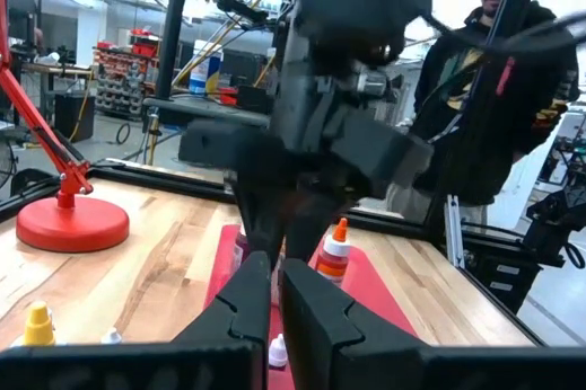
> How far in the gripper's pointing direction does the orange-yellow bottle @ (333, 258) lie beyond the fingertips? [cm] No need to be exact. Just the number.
28
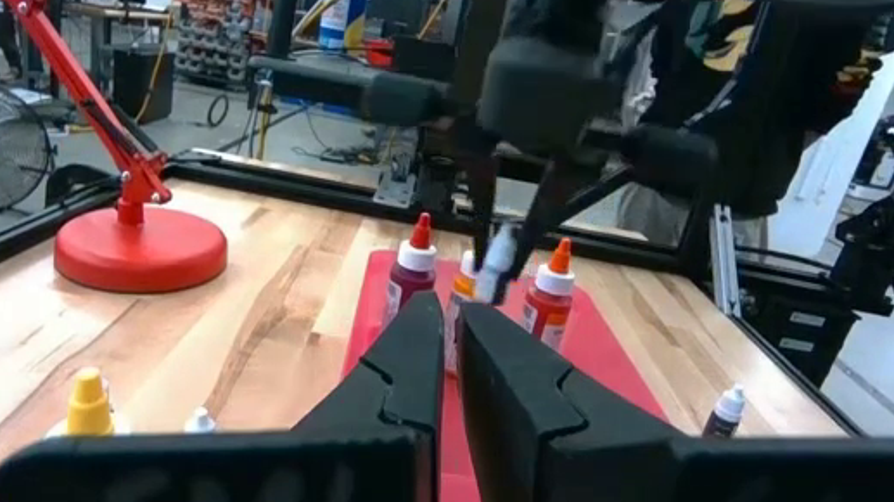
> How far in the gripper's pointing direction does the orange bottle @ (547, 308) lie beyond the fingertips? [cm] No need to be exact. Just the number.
27
